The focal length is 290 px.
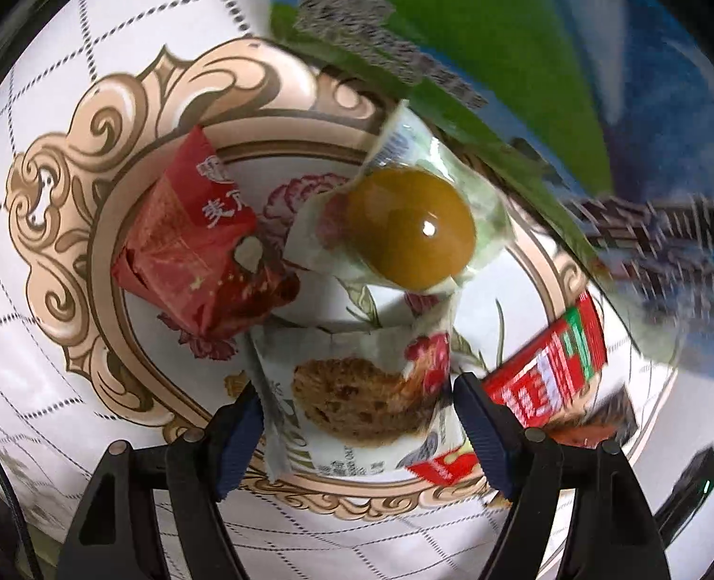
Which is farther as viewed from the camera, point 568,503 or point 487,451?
point 568,503

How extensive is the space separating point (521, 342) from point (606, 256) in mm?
55

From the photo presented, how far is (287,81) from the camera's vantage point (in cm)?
7.1

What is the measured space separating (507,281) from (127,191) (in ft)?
0.470

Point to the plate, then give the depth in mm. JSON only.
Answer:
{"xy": [123, 336], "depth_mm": 87}

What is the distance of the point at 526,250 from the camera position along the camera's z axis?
0.334 feet

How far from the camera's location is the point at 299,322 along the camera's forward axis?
9.6 centimetres

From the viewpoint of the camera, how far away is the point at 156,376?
0.094 metres

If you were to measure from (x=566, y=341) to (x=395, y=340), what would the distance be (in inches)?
3.76

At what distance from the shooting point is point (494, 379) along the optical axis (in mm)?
115

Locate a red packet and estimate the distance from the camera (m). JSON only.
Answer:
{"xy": [194, 246], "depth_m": 0.073}

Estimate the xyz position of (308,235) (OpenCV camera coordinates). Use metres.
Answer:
(-0.014, -0.016, 0.084)

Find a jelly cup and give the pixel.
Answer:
(409, 229)

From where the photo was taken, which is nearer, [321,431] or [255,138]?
[255,138]

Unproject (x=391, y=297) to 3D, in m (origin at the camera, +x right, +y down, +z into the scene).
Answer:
(0.012, 0.002, 0.098)

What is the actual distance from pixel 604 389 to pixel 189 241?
0.836 ft

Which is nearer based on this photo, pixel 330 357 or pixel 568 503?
pixel 330 357

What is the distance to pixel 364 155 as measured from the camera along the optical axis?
0.083m

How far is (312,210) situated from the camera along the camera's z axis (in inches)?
3.21

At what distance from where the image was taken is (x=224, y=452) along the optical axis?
66mm

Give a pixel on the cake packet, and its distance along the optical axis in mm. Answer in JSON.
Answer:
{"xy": [360, 402], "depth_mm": 93}
